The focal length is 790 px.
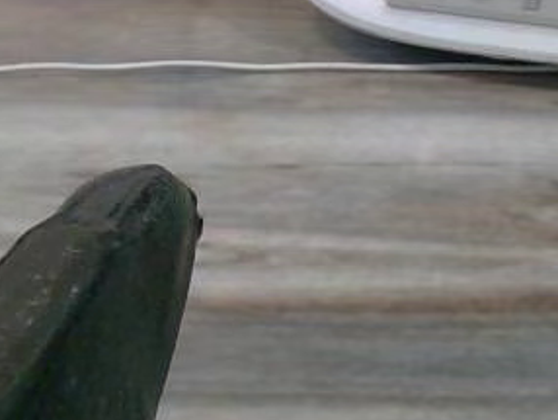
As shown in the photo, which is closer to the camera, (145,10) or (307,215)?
(307,215)

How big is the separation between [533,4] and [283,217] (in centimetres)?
17.7

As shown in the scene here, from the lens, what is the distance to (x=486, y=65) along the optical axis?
1.292 feet

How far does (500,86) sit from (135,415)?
330mm

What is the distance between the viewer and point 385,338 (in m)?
0.23

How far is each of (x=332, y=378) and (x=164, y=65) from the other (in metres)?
0.22

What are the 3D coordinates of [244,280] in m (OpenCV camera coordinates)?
(-0.010, 0.022, 0.257)

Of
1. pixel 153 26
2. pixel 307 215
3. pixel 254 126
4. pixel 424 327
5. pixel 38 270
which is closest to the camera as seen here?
pixel 38 270

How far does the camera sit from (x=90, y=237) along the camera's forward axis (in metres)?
0.08

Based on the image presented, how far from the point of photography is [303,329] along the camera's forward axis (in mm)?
238

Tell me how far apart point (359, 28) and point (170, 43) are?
100 mm

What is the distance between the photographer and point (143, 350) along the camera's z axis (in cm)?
8.5

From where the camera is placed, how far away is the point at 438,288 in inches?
9.95

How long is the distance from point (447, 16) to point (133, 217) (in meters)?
0.32

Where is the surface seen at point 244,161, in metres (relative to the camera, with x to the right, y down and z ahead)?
(-0.013, -0.020, 0.319)

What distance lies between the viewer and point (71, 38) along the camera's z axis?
0.42 metres

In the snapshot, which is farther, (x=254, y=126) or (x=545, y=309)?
(x=254, y=126)

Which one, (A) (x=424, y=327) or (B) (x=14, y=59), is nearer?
(A) (x=424, y=327)

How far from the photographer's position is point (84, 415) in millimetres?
72

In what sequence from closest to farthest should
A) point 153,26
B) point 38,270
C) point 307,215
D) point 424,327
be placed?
point 38,270 → point 424,327 → point 307,215 → point 153,26

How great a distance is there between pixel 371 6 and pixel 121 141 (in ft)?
0.46

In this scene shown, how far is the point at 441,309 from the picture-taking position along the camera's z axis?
0.24 m

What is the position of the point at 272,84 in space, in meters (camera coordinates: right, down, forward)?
(-0.003, -0.060, 0.378)
